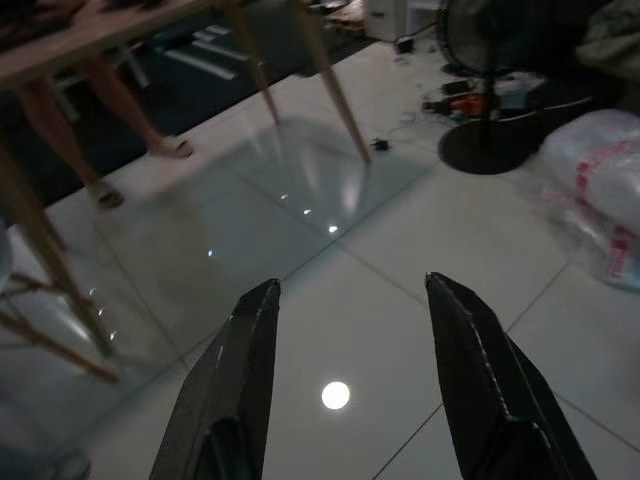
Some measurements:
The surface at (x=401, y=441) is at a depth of 33.6 inches.
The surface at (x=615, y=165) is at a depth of 37.0 inches.
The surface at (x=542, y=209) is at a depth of 47.2 inches.
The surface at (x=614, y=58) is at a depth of 39.6 inches.
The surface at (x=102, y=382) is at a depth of 43.0 inches.
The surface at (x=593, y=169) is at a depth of 38.6 inches.
